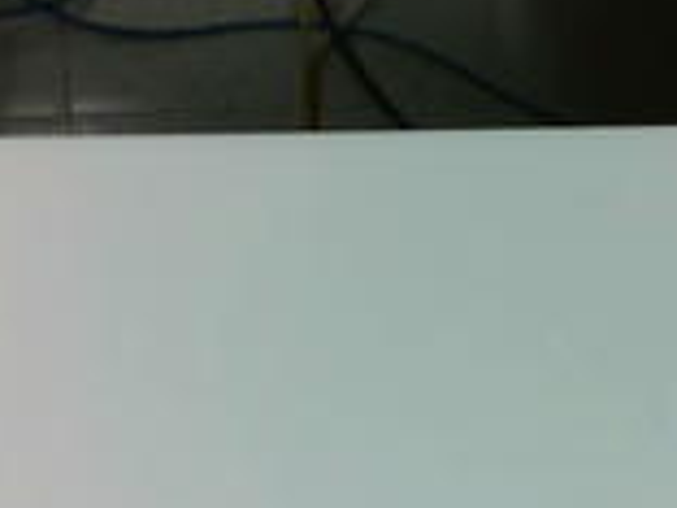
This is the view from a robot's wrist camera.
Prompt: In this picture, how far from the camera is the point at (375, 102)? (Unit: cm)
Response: 130.4

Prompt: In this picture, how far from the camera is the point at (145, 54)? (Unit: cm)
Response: 133.5

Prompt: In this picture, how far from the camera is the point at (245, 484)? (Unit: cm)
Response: 32.3

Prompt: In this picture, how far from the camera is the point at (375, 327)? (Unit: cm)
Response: 32.2

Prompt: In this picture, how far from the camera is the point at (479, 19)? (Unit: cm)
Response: 129.7

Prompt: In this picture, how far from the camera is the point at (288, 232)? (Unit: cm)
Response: 32.6

